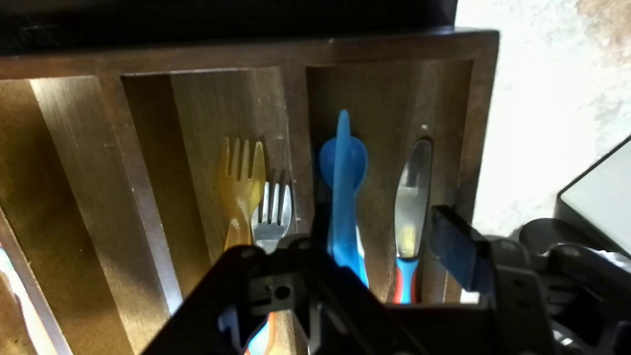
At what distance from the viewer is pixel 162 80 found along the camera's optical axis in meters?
0.171

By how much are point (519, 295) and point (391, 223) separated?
0.369ft

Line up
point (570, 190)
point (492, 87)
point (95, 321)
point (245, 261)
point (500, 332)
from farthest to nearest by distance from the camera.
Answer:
1. point (570, 190)
2. point (95, 321)
3. point (492, 87)
4. point (245, 261)
5. point (500, 332)

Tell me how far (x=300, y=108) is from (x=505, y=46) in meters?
0.840

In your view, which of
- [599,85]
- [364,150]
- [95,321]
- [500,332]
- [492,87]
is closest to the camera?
[500,332]

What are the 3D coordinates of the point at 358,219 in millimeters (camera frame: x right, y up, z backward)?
(22, -22, -204)

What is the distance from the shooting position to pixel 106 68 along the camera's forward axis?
0.134m

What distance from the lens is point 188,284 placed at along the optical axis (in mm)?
195

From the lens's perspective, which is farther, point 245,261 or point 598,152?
point 598,152

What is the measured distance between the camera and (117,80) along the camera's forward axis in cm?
13.8

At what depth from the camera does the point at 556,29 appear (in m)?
0.797

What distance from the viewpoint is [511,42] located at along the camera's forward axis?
808mm

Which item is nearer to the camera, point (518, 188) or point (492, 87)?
point (492, 87)

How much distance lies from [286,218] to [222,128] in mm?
59

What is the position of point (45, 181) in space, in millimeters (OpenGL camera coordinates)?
(-142, -1, -189)

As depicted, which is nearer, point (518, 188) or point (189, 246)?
point (189, 246)

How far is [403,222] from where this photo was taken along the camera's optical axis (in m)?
0.192

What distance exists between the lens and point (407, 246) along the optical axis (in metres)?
0.195

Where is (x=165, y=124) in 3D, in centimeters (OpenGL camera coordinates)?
(-7.4, 2.7, -17.4)

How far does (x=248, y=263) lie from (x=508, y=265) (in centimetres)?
7.9

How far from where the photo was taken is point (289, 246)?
0.124 m

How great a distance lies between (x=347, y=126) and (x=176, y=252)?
106 millimetres

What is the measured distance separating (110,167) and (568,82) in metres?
0.979
